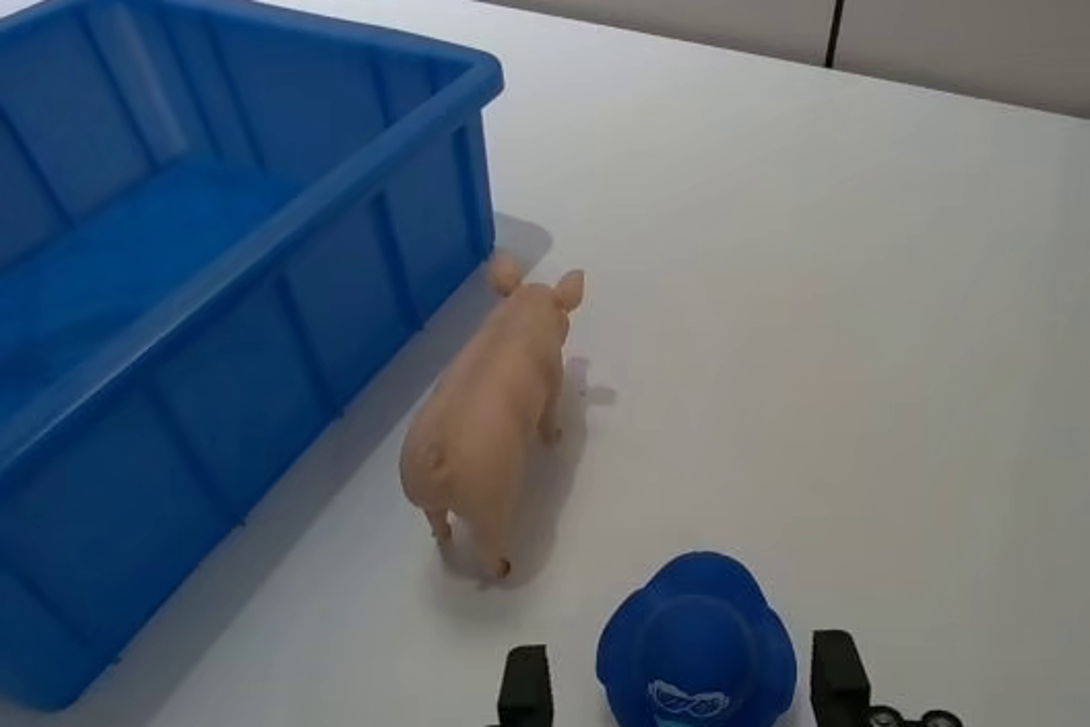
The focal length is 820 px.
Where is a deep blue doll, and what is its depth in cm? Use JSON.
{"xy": [698, 659], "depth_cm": 16.2}
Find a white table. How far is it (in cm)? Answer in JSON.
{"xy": [989, 339], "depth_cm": 29.9}
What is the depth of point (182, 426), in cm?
20.0
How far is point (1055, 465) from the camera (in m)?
0.259
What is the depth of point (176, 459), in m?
0.202
